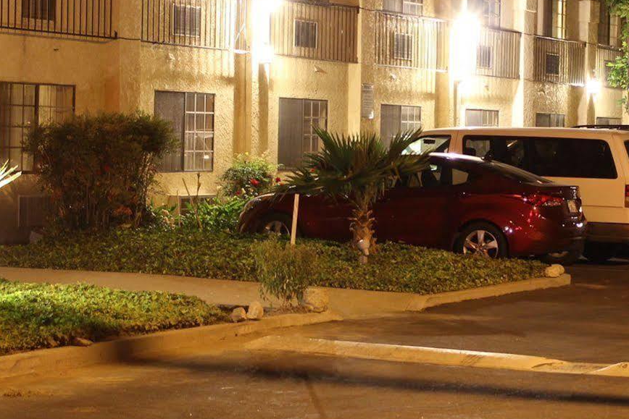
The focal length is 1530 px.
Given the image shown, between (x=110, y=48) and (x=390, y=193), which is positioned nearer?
(x=390, y=193)

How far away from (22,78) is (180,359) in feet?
36.1

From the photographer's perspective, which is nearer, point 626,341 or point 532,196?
point 626,341

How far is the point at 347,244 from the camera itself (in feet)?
64.4

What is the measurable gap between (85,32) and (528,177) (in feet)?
26.2

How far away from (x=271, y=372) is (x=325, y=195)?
750 centimetres

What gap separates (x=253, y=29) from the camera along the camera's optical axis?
2741 cm

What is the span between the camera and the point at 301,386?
1193cm

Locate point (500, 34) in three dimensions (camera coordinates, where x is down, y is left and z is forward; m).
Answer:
(-4.02, -4.26, 34.79)

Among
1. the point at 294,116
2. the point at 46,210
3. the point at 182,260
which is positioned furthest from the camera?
the point at 294,116

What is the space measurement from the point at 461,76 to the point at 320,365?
2095 centimetres

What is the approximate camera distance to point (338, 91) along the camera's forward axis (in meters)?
30.2

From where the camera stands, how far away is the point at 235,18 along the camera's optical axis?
27.3 m

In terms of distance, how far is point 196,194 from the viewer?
26427mm

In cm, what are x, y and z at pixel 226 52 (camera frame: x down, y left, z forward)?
(-279, 156, 2714)

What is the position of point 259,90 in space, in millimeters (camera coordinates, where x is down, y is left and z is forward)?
(-2158, 990, 27779)

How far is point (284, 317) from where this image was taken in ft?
50.2

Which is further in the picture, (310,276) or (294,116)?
(294,116)

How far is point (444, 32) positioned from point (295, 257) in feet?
57.4

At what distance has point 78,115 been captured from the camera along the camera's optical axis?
2417cm

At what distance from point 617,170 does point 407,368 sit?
31.5ft

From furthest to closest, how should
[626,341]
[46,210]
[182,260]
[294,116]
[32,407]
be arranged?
[294,116], [46,210], [182,260], [626,341], [32,407]

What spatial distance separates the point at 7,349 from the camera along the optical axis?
12.6m
